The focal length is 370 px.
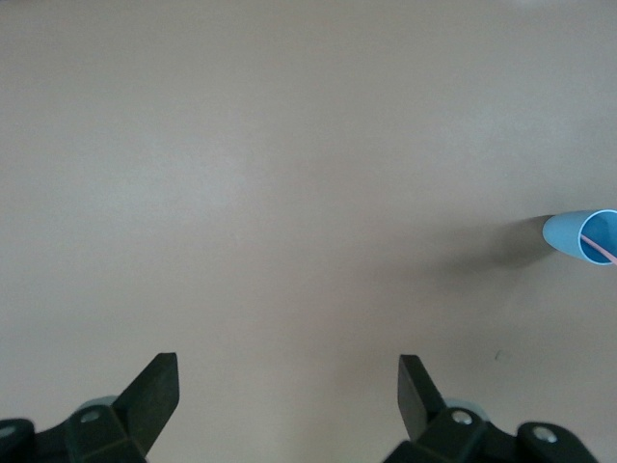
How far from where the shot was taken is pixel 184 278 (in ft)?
2.077

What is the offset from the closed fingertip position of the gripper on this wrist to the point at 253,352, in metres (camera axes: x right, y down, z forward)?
(-0.091, 0.141, 0.484)

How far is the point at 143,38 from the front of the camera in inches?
23.18

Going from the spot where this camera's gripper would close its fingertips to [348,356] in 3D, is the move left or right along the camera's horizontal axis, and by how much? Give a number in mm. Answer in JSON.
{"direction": "right", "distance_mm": 75}

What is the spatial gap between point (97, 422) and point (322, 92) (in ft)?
1.878

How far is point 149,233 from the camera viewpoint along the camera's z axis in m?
0.624

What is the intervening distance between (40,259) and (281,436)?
519mm

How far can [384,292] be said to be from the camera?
63.5cm

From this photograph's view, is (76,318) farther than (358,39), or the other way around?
(76,318)

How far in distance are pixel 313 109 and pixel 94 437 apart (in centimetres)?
56.7

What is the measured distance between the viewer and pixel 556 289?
0.633 m

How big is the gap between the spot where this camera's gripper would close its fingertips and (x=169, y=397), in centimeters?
4.9

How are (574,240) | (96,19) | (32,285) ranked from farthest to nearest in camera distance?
(32,285)
(96,19)
(574,240)

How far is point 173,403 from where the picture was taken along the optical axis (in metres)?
0.146

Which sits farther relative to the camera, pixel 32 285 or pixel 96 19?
pixel 32 285

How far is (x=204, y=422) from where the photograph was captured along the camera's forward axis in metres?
0.664

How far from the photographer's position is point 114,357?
650mm

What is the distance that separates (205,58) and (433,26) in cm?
36.4

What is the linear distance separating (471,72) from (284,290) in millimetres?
467

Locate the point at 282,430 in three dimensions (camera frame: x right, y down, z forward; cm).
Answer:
(-5.1, 34.9, 66.5)

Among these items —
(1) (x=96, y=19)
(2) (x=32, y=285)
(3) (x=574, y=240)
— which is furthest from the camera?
(2) (x=32, y=285)

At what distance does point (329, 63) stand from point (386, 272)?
352 millimetres

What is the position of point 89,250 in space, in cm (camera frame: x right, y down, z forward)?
(-37.6, 2.5, 62.8)

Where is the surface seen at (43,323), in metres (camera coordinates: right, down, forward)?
(-0.465, 0.153, 0.643)

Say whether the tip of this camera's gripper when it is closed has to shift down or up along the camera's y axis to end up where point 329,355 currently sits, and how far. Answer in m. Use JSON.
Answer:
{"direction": "down", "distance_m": 0.146}

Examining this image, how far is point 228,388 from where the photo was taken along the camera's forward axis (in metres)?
0.656

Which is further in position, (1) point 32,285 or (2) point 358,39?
(1) point 32,285
